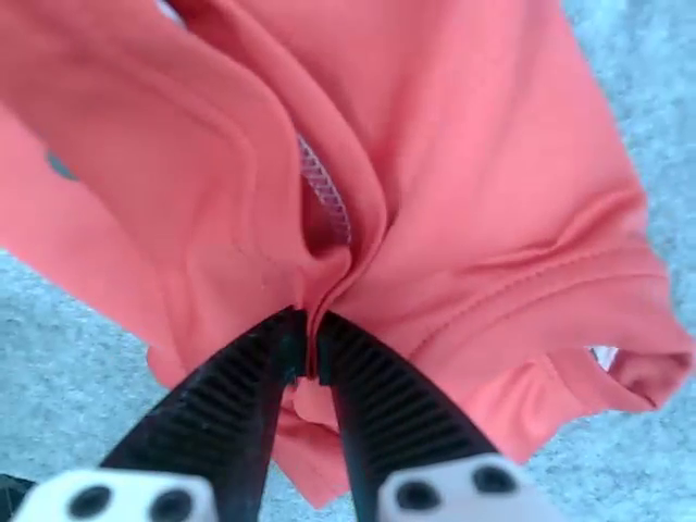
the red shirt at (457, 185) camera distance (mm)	120
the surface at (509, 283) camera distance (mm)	133
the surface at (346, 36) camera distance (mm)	108
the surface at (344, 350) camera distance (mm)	114
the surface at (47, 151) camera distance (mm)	127
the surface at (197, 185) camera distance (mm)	129
